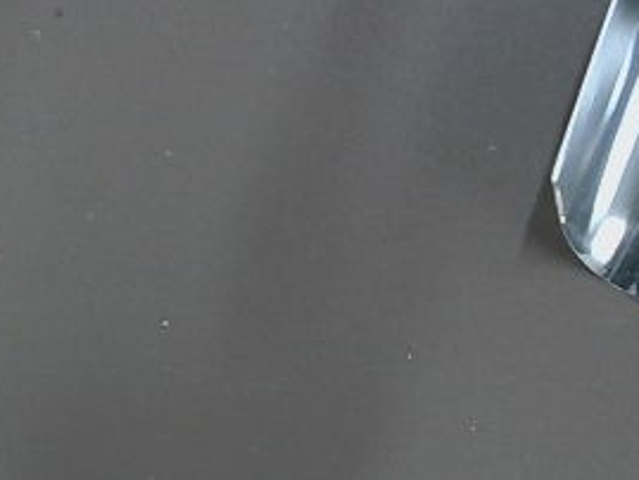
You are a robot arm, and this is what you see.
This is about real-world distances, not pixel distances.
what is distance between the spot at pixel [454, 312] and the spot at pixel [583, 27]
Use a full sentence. As the crow flies, the spot at pixel [454, 312] to the spot at pixel [583, 27] is 9.0 cm.
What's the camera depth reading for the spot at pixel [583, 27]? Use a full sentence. The picture puts the spot at pixel [583, 27] at a depth of 31.3 cm.
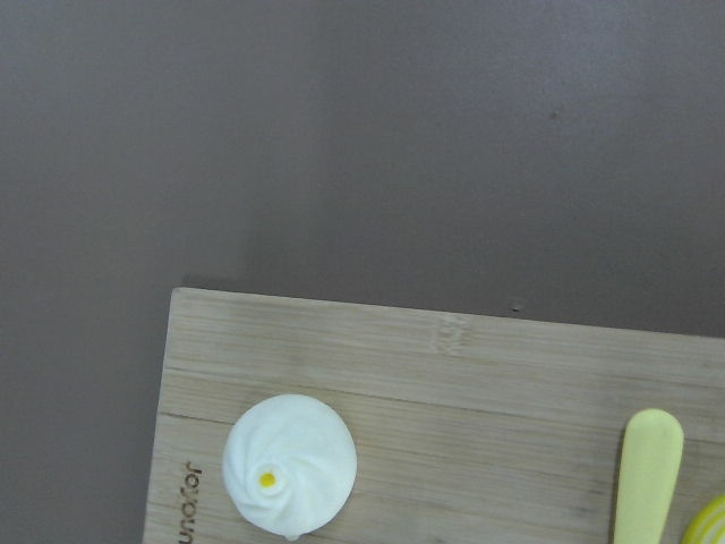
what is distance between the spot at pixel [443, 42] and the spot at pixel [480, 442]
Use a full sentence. As the crow flies, the spot at pixel [443, 42] to the spot at pixel [480, 442] is 19.6 cm.
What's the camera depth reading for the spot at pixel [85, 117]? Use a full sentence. The picture puts the spot at pixel [85, 117] at a depth of 30.8 cm.
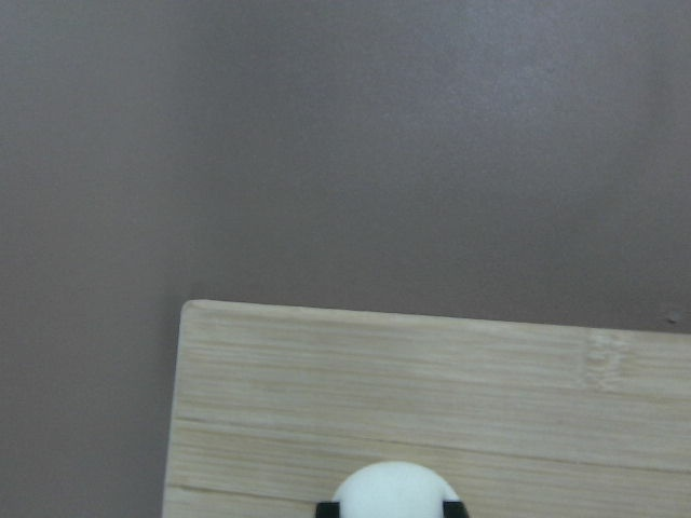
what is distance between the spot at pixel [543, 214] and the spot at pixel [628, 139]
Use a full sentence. As the crow flies, the spot at pixel [543, 214] to the spot at pixel [628, 139] is 4.1 cm.
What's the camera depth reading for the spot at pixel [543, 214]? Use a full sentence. The picture puts the spot at pixel [543, 214] at a depth of 18.5 cm.
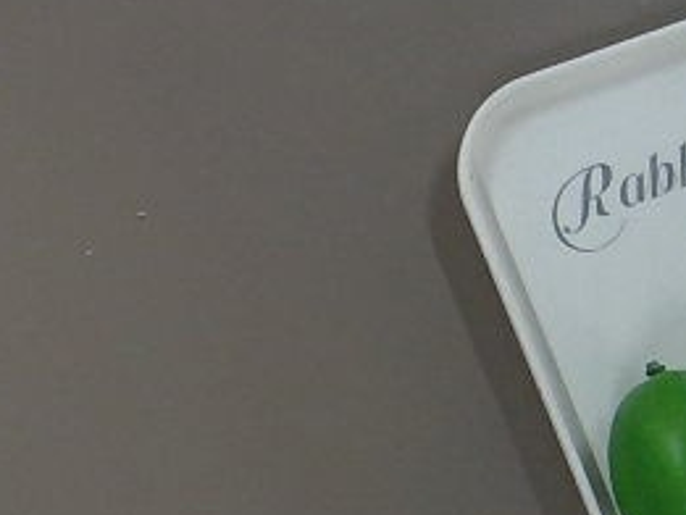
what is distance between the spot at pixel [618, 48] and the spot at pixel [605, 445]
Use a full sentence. As the crow flies, the spot at pixel [618, 48] to the spot at pixel [605, 445] is 13.7 cm.
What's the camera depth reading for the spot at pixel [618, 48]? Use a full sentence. The picture puts the spot at pixel [618, 48] at a depth of 44.0 cm.
